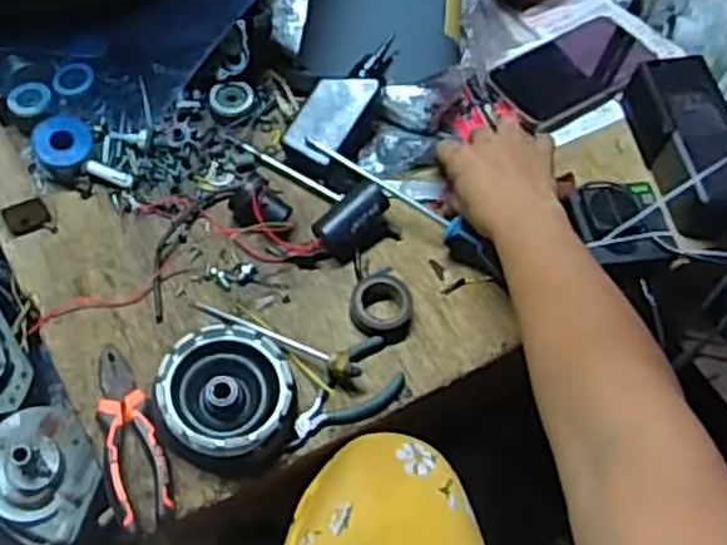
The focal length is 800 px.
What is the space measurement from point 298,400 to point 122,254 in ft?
0.672

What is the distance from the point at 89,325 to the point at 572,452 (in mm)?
395

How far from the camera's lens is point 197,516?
832 millimetres

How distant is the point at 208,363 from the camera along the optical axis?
60.6 cm

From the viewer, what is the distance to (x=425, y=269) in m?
0.705

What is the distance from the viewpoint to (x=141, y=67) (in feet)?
2.491

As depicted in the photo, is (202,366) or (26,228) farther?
(26,228)

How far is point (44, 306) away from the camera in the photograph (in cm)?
64.9

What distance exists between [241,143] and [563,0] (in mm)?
379

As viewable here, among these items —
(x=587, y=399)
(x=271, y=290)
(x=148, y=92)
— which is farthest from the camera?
(x=148, y=92)

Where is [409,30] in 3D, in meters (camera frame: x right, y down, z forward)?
(0.039, -0.222, 0.766)

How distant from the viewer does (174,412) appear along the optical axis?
0.576 metres

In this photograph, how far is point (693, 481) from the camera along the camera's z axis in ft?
1.275

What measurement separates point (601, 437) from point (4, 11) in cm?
67.1

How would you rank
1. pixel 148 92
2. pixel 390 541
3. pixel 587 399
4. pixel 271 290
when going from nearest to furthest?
pixel 587 399 < pixel 390 541 < pixel 271 290 < pixel 148 92

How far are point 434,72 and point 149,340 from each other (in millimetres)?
358

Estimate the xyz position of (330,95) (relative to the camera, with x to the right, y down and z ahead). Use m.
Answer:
(-0.031, -0.158, 0.730)

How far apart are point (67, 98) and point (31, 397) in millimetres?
359

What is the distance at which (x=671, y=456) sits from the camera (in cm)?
39.9

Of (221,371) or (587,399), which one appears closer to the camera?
(587,399)

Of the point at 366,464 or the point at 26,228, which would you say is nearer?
the point at 366,464

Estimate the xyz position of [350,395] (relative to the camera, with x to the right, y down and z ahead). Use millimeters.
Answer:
(-11, 98, 639)

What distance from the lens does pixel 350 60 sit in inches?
29.37
